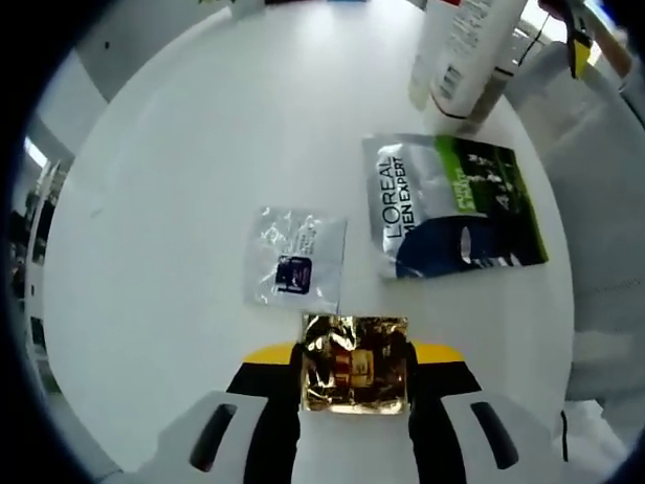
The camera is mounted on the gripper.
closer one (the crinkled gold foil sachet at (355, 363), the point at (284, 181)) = crinkled gold foil sachet at (355, 363)
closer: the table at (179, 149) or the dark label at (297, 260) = dark label
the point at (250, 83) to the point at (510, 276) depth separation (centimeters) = 9.3
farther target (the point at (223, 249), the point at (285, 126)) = point at (285, 126)
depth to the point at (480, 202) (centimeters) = 13.6
